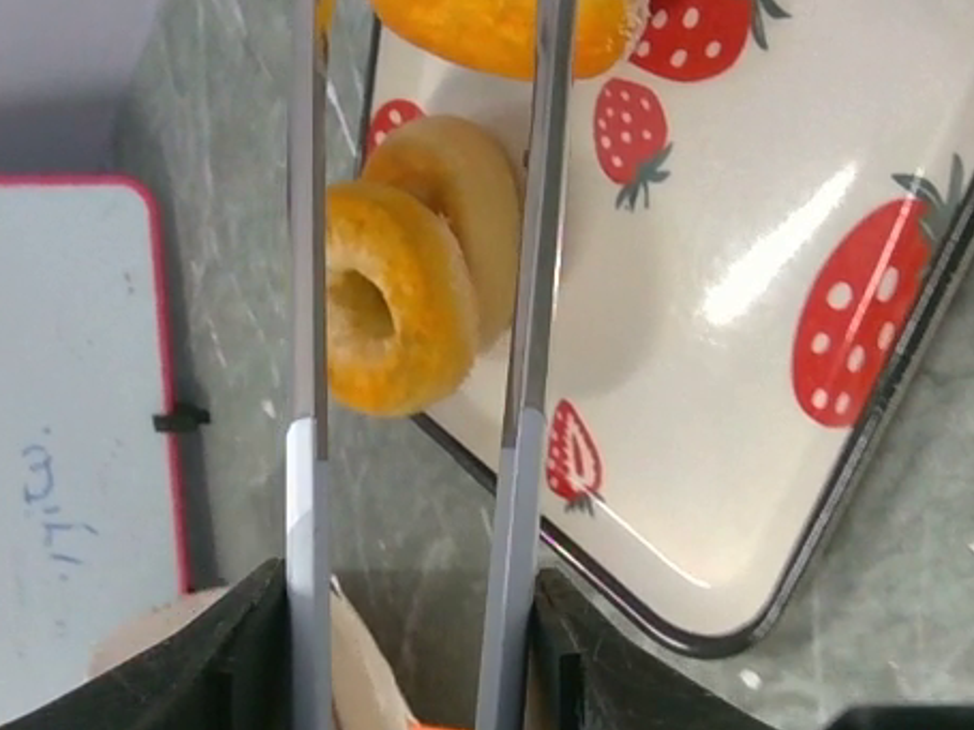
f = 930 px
**Given a maximum fingertip travel of 90 millimetres, is the golden-orange bread located at (457, 5) out of reach of the gripper? Reply YES or NO.**
YES

**Taking the golden-orange bread located at (457, 5) as the fixed target, in which direction, right or left, must the strawberry-print tray located at (803, 131) travel within the frame?**
left

**Compared to the strawberry-print tray located at (803, 131), which way vertically is the golden-orange bread located at (457, 5) in the image, down or up?**
up

**Will moving the gripper forward by 300 millimetres overshoot the strawberry-print tray located at (803, 131) at the fingertips? Reply YES or NO.**
YES

